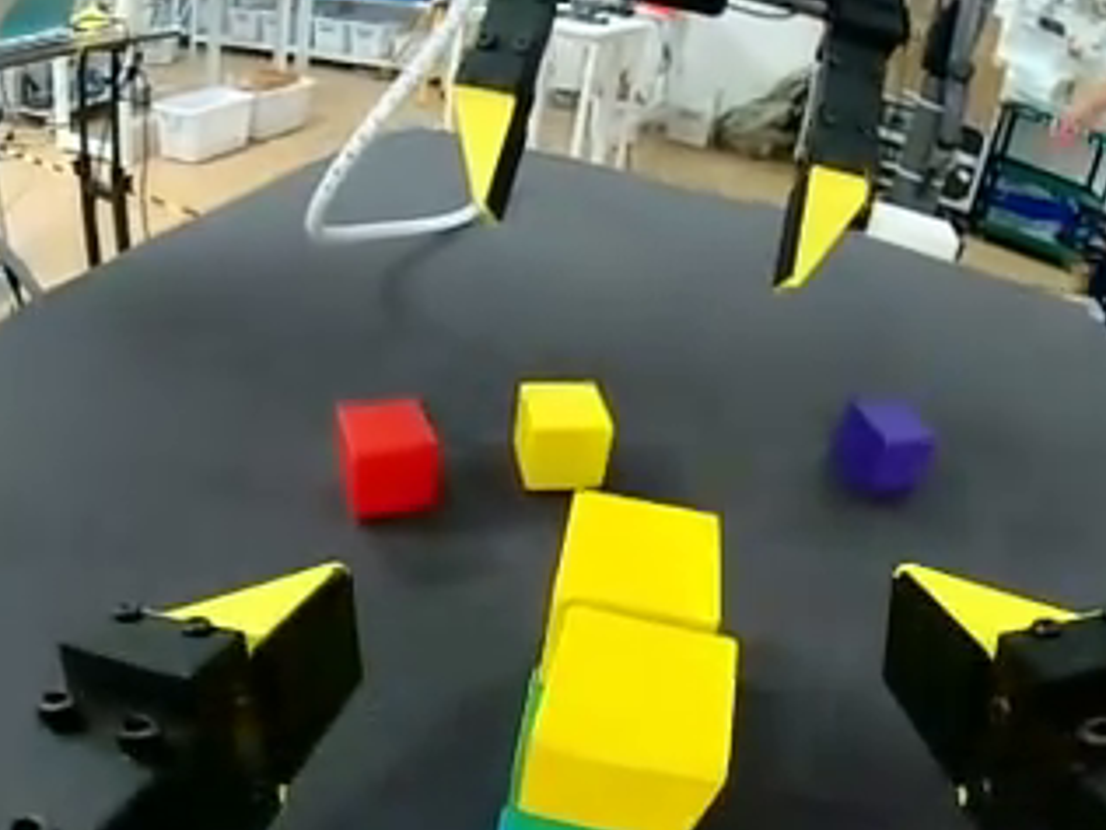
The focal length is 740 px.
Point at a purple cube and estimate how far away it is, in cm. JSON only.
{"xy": [887, 446], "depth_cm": 29.8}
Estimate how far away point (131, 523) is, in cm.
20.4
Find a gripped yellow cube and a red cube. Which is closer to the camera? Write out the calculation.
Gripped yellow cube: at (638, 555), depth ≈ 13.6 cm
Red cube: at (390, 450), depth ≈ 23.4 cm
Depths: 13.6 < 23.4
Closer: gripped yellow cube
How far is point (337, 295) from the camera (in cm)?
37.3
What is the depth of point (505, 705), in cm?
18.8
